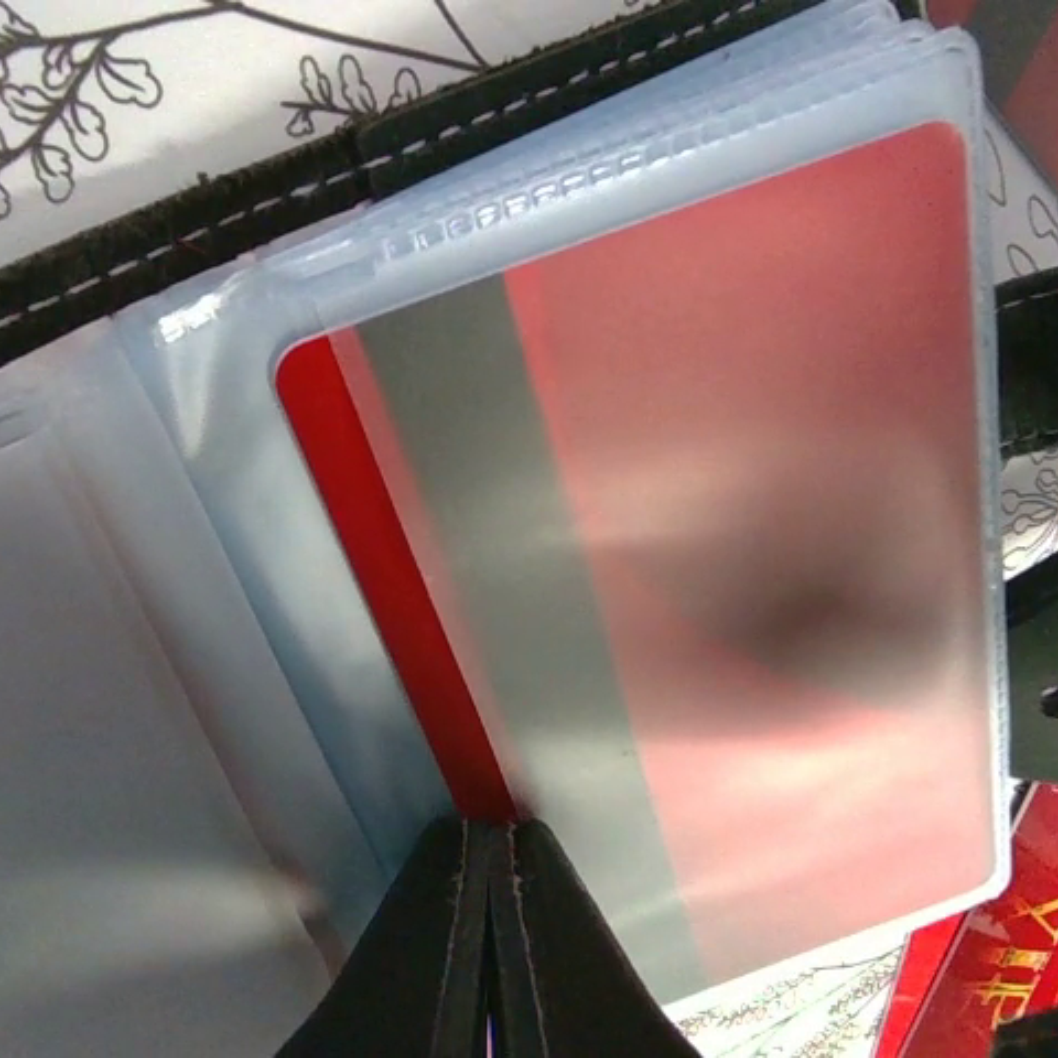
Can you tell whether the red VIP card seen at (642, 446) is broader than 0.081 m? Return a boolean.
False
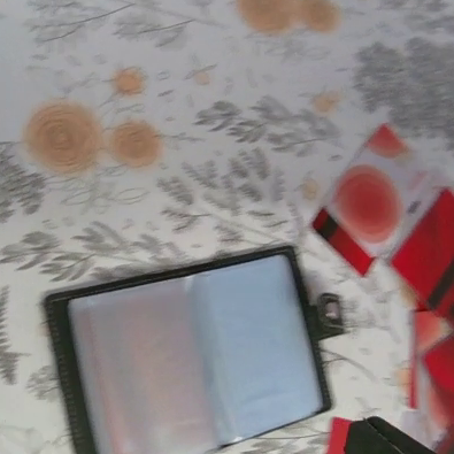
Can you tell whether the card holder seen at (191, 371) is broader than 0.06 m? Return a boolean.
True
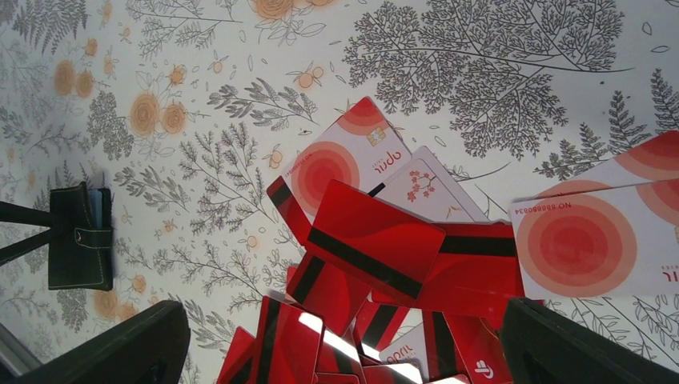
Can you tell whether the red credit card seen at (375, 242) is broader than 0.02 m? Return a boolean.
True
